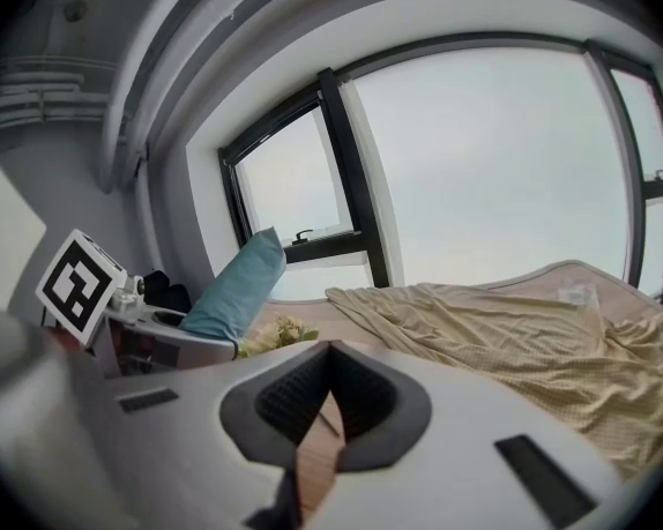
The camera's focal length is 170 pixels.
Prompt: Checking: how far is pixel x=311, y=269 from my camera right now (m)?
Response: 1.073

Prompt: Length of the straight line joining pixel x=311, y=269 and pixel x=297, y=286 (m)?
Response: 0.185

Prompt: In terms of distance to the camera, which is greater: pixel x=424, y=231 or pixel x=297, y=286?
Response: pixel x=297, y=286

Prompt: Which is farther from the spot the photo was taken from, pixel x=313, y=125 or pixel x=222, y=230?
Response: pixel x=222, y=230

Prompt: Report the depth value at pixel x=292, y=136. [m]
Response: 0.857

